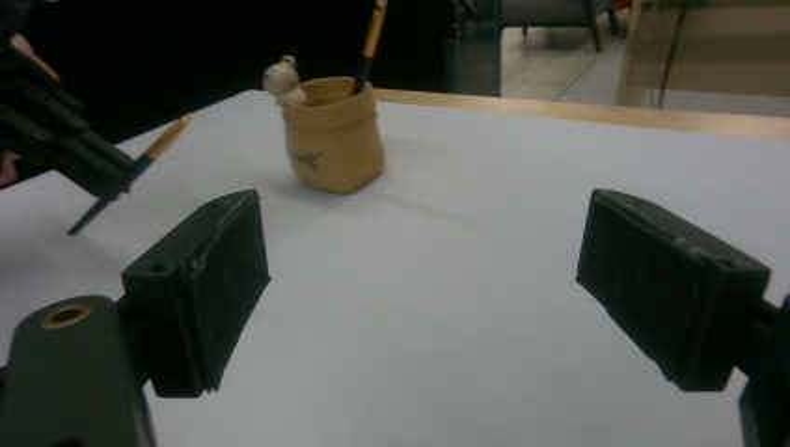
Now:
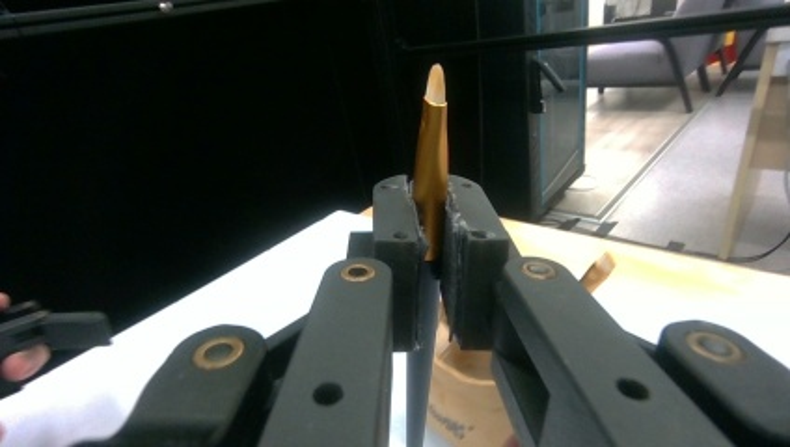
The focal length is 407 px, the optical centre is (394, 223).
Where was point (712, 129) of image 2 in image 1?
[615, 66]
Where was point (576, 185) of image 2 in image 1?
hidden
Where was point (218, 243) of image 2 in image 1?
hidden
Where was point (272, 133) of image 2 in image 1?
[189, 47]
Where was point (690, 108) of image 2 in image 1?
[599, 49]
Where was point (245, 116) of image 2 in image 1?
[157, 27]
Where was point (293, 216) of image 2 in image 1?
hidden
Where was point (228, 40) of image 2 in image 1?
out of view
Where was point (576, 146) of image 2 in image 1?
[493, 75]
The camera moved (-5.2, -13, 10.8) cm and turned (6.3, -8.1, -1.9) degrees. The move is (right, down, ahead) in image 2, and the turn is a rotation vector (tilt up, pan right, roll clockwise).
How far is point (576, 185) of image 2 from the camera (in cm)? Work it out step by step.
Same point in image 1: hidden, so can't triangulate
Depth: about 207.8 cm
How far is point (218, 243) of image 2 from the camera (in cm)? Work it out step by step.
Same point in image 1: hidden, so can't triangulate
Depth: about 114.2 cm
